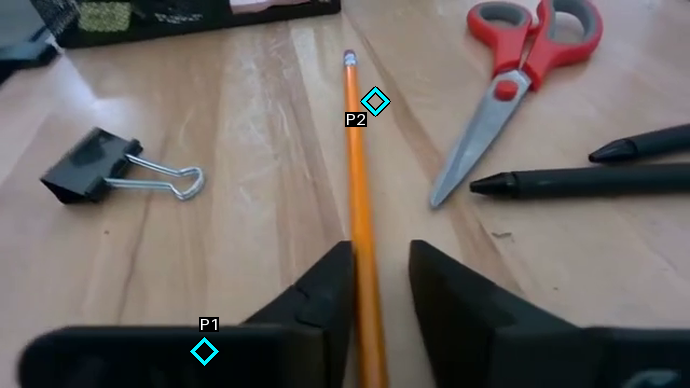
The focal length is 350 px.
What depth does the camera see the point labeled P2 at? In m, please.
0.111 m
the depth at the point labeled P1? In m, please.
0.028 m
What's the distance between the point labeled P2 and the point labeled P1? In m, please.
0.095 m
